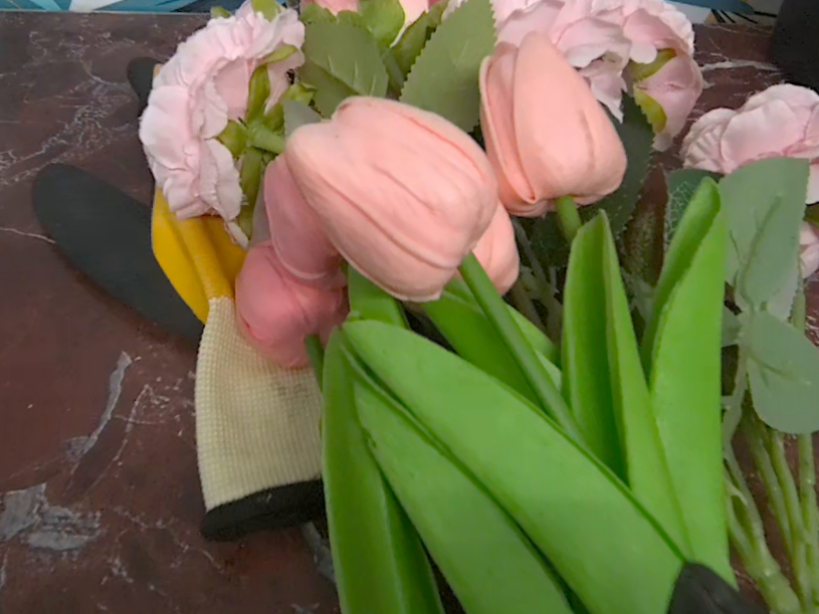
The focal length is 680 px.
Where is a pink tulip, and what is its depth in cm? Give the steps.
Position in the image: (555, 148)
Opposite edges: (525, 38), (567, 196)
Span in the image = √((567 - 525)² + (196 - 38)²) = 163 px
Real span ≈ 4.0 cm
Depth = focal length × real span / span in the image = 680 × 4.0 / 163 = 16.7 cm
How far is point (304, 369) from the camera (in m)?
0.21
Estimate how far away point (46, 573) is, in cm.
18.9
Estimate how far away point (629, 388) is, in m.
0.14
